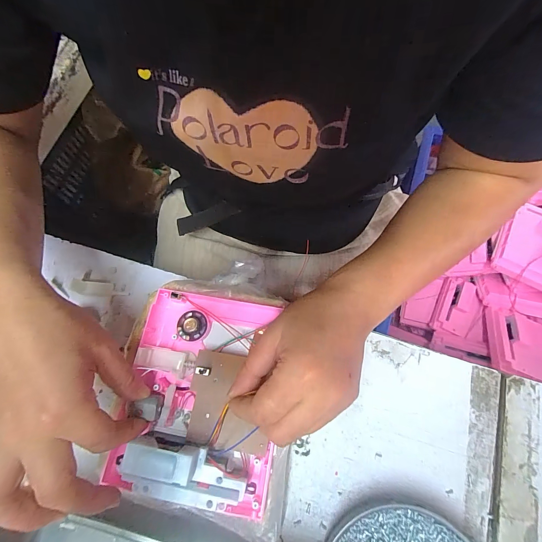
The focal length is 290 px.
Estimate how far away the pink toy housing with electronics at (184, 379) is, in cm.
24.4
